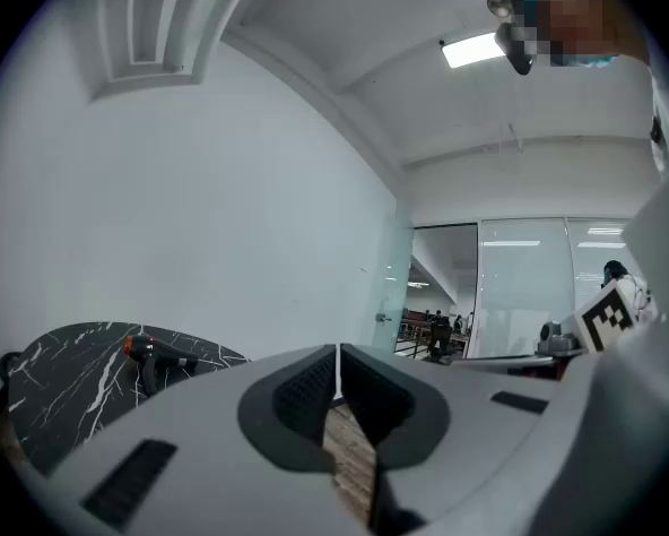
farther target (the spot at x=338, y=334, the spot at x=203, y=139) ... The spot at x=338, y=334.
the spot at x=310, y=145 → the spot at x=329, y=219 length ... 57 cm.
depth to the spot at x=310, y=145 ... 106 cm.
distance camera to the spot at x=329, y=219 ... 124 cm.
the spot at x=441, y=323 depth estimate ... 321 cm.
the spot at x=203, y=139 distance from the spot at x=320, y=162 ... 78 cm.
